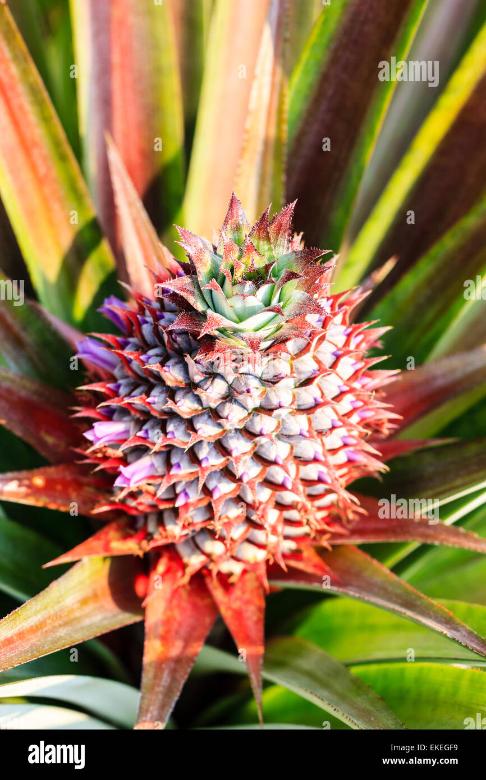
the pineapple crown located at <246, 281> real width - 4.9 centimetres
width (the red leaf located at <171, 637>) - 1.9 centimetres
